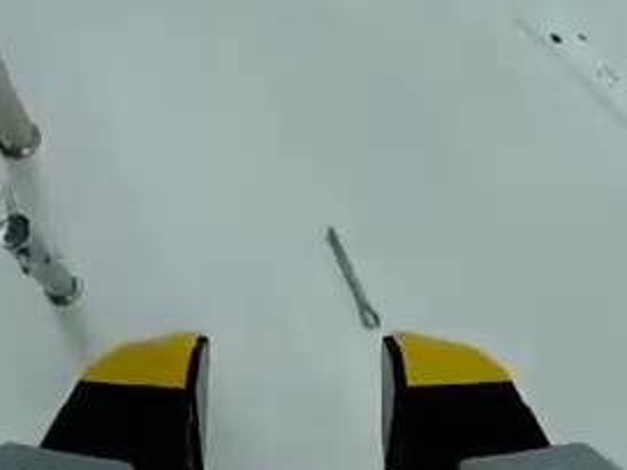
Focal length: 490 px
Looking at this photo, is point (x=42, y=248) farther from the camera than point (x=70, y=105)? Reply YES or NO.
NO.
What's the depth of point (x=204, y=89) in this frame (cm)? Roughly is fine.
Close to 26 centimeters.
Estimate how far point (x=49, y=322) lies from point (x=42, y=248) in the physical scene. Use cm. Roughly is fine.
5 centimeters or so.
